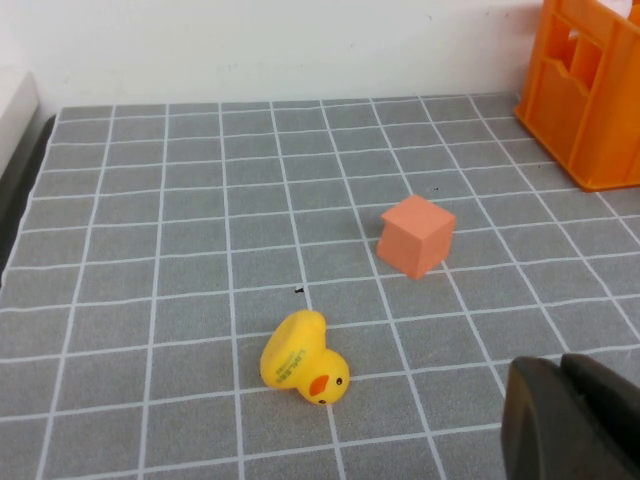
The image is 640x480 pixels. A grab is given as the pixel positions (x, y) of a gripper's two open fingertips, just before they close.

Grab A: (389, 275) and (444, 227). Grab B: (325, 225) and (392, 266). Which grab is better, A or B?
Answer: A

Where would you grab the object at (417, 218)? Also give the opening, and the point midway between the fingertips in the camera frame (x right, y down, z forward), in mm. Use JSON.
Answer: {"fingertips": [[377, 229], [449, 269]], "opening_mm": 65, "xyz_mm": [69, 0, 437]}

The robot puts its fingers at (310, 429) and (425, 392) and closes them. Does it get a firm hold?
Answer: No

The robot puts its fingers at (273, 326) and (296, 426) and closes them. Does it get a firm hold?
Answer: Yes

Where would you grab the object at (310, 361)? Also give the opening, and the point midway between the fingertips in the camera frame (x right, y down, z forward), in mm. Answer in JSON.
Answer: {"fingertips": [[241, 368], [366, 369]], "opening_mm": 72, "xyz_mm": [-7, 70, 350]}

